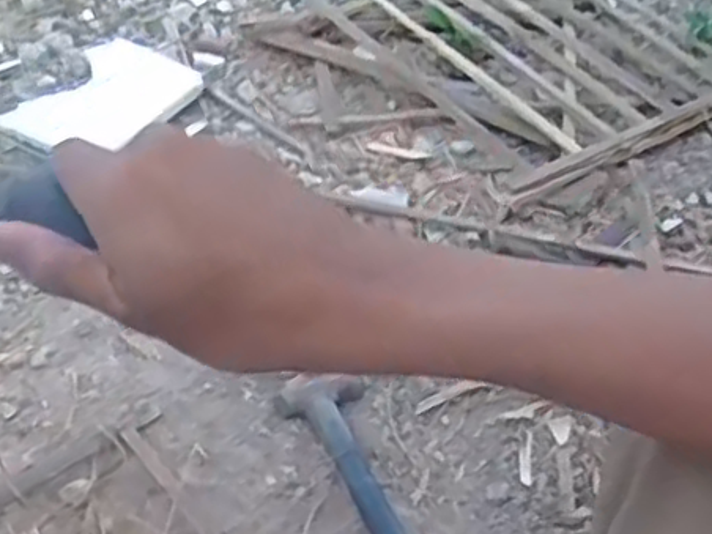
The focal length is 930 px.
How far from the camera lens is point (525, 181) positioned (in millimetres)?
1171

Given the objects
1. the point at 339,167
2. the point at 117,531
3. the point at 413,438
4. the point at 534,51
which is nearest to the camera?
the point at 117,531

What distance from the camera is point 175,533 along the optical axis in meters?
0.799

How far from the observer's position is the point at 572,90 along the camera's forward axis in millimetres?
1255

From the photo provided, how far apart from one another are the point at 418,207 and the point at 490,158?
6.15 inches

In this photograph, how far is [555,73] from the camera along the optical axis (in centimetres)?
127.7

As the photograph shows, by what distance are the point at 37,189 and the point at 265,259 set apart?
0.095 meters

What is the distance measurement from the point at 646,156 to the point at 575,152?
0.125 meters

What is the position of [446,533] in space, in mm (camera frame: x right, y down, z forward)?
(79, 234, 819)

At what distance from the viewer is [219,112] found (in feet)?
3.983

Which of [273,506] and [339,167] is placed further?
[339,167]

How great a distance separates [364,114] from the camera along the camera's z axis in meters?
1.212

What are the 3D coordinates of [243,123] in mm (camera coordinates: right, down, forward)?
(-146, -186, 1203)

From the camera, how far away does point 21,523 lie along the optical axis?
801 mm

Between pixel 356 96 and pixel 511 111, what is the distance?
0.217 meters

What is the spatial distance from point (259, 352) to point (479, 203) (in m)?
0.821

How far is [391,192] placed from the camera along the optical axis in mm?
1110

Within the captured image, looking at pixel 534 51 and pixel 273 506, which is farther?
pixel 534 51

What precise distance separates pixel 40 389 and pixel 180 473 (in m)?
0.176

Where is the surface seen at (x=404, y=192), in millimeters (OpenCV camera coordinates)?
(57, -89, 1114)

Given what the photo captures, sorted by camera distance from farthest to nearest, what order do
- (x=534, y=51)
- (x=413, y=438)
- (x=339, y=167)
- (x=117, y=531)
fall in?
(x=534, y=51), (x=339, y=167), (x=413, y=438), (x=117, y=531)

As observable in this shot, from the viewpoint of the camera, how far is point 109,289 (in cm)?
34.0
